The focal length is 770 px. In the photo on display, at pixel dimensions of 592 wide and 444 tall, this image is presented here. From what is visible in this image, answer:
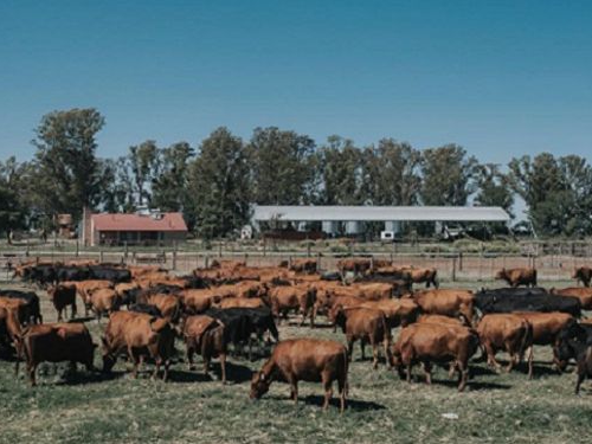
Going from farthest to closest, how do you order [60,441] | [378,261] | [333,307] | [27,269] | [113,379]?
[378,261]
[27,269]
[333,307]
[113,379]
[60,441]

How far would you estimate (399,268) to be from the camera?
37135mm

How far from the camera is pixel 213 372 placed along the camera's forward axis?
15798 mm

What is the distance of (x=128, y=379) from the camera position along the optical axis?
14.9 meters

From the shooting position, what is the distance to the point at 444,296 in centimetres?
2128

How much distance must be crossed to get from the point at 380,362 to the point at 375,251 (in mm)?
43840

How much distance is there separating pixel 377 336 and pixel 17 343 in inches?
293

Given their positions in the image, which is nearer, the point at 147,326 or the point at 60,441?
the point at 60,441

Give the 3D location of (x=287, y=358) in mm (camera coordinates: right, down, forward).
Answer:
(-149, 2284, 12952)

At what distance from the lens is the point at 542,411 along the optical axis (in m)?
12.8

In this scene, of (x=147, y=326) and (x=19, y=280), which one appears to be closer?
(x=147, y=326)

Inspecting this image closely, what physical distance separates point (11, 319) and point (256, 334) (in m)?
5.77

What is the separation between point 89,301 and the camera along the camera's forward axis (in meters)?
23.3

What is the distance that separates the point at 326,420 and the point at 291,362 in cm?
123

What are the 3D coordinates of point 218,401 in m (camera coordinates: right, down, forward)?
(-1.33, 3.08, 13.19)

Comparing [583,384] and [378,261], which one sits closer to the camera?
[583,384]

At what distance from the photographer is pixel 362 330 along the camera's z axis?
16897 mm

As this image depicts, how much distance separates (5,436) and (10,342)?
6.26 metres

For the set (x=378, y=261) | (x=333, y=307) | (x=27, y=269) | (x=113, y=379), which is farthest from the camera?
(x=378, y=261)

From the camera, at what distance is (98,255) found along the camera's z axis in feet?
178

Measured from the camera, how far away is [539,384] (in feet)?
49.0

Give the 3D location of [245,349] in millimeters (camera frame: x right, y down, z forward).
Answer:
(-1203, 3056, 18438)

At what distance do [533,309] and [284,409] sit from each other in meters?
9.25
